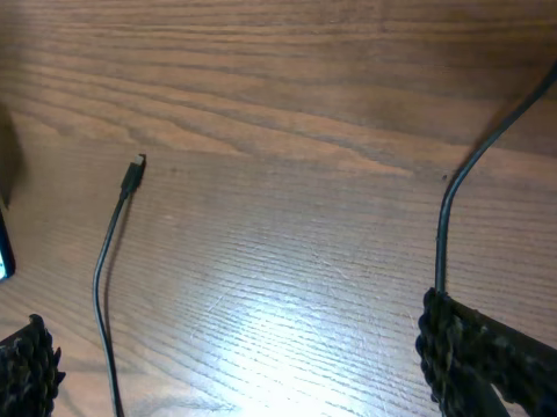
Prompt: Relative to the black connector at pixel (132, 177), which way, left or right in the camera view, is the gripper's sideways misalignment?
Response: Right.

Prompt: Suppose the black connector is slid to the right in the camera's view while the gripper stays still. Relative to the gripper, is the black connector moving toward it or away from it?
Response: Toward it.

